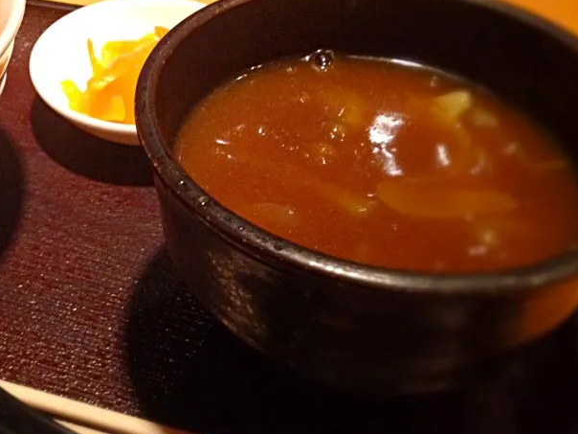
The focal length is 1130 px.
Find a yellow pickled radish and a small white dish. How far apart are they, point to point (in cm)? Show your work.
Yellow pickled radish: at (113, 79), depth ≈ 45.2 cm
Small white dish: at (102, 30), depth ≈ 48.4 cm
Difference across the image ≈ 2.4 cm
Depth difference = 48.4 − 45.2 = 3.2 cm
Straight-line distance = √(difference across the image² + depth difference²) = √(2.4² + 3.2²) = 4.0 cm
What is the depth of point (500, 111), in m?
0.360
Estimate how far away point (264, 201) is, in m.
0.332
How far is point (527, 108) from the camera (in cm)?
35.5
